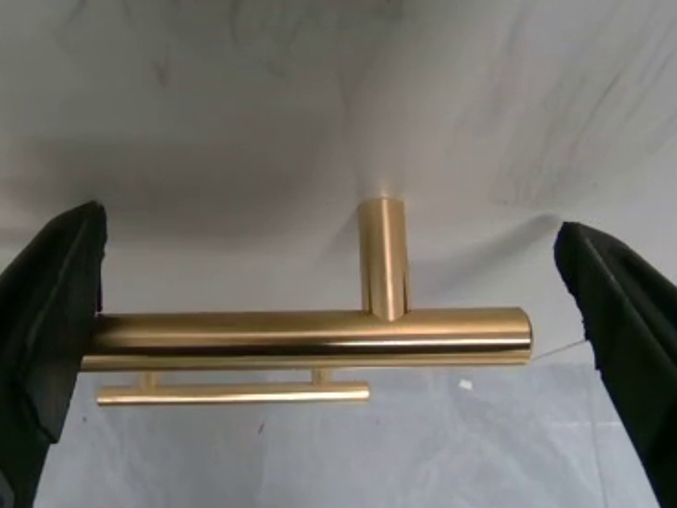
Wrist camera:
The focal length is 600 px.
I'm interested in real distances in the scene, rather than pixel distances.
Input: Between pixel column 388, row 400 and pixel column 112, row 505, how far is it? Round it. Spell it out.
Output: Twenty-four centimetres
Input: how far between pixel column 503, row 422 and pixel column 215, row 452
Round it. Spell it out.
Output: Twenty-four centimetres
Input: depth of pixel column 388, row 400
Round it. Spell it out.
Output: Fifty-one centimetres
Input: Check whether the distance from the camera to pixel column 182, row 472 is below 100 centimetres. True or false?
Output: True
Input: Length of the straight line joining pixel column 272, row 424 and pixel column 182, row 472? Round it. Spell it out.
Output: Eight centimetres
Input: Depth estimate for pixel column 272, row 424, please. Round it. Spell it out.
Output: Fifty centimetres
Input: What distance is pixel column 503, row 422 from the camera at? Round it. Spell it out.
Output: Fifty-two centimetres
Input: Distance of pixel column 112, row 505 from the lens? Round it. Spell it out.
Output: Forty-seven centimetres
